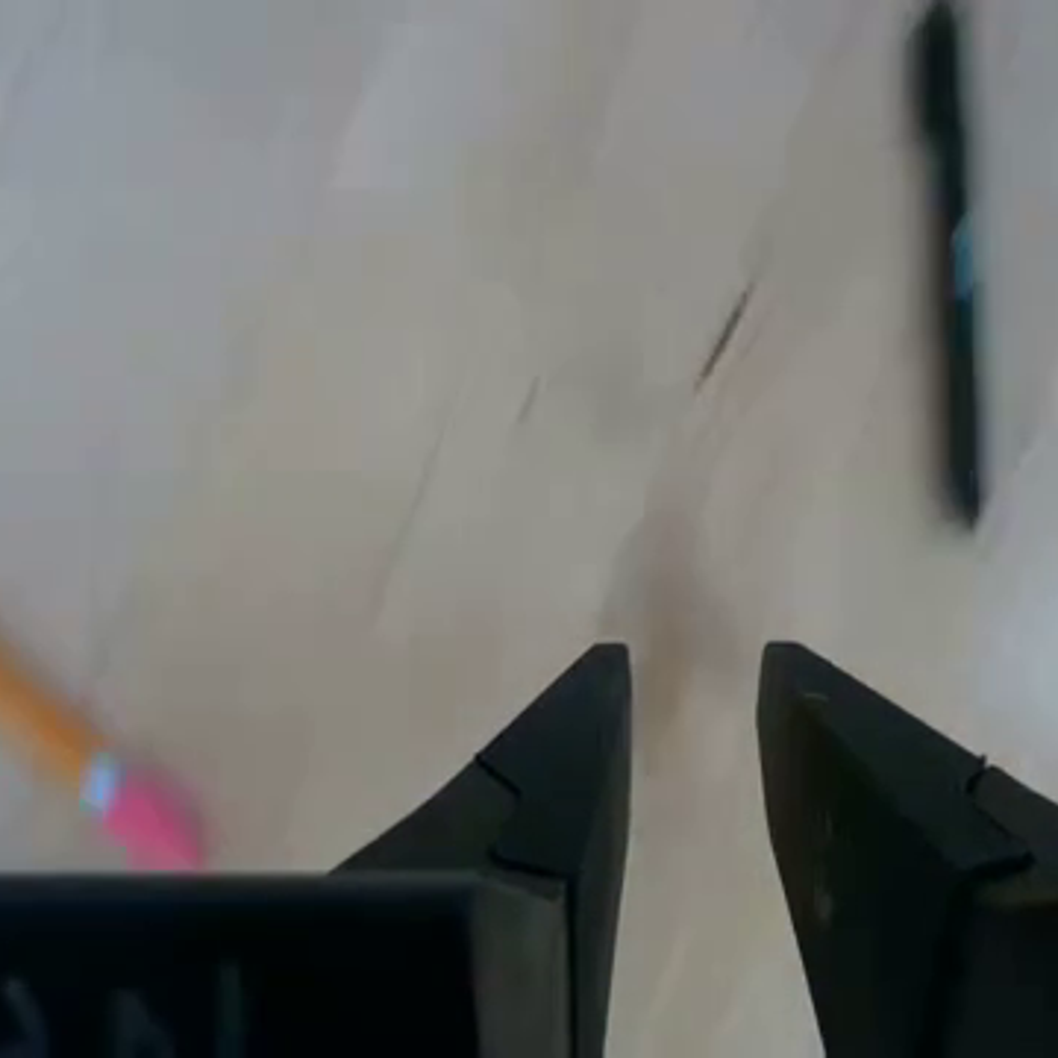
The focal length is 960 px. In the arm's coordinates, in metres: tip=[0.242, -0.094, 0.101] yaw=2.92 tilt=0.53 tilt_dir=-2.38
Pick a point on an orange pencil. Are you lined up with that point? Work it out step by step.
Orange pencil: pixel (142, 812)
Going straight down, the gripper lands at: (498, 667)
Gap right in the image ≈ -0.072 m
Gap up in the image ≈ -0.028 m
Image right, in the arm's axes = (cos(yaw), sin(yaw)) = (cos(2.92), sin(2.92)) = (-0.976, 0.220)
Image up, in the arm's axes = (-sin(yaw), cos(yaw)) = (-0.220, -0.976)
Move = gap right × image right + gap up × image up = -0.072 × (-0.976, 0.220) + (-0.028) × (-0.220, -0.976) = (0.076, 0.011) m
New position = tip + move = (0.242, -0.094) + (0.076, 0.011) = (0.318, -0.083) m
Distance to move = √(0.076² + 0.011²) = 0.077 m
Lined up (within 0.02 m)? 0.077 ≥ 0.02, so no
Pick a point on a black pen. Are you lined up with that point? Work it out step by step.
Black pen: pixel (938, 48)
Going straight down, the gripper lands at: (498, 667)
Gap right in the image ≈ 0.114 m
Gap up in the image ≈ 0.161 m
Image right, in the arm's axes = (cos(yaw), sin(yaw)) = (cos(2.92), sin(2.92)) = (-0.976, 0.220)
Image up, in the arm's axes = (-sin(yaw), cos(yaw)) = (-0.220, -0.976)
Move = gap right × image right + gap up × image up = 0.114 × (-0.976, 0.220) + 0.161 × (-0.220, -0.976) = (-0.147, -0.132) m
New position = tip + move = (0.242, -0.094) + (-0.147, -0.132) = (0.095, -0.226) m
Distance to move = √((-0.147)² + (-0.132)²) = 0.198 m
Lined up (within 0.02 m)? 0.198 ≥ 0.02, so no
